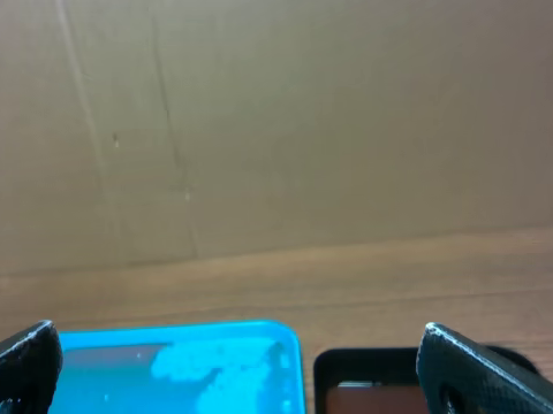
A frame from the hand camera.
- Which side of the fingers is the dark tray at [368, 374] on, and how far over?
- Right by 0.127 m.
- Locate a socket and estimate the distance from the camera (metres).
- I can't answer that: there isn't a socket in the photo.
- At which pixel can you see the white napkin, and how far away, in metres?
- There isn't a white napkin in this view.
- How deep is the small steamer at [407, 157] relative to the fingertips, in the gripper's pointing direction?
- I'd need a view that shows the small steamer, and this one doesn't.
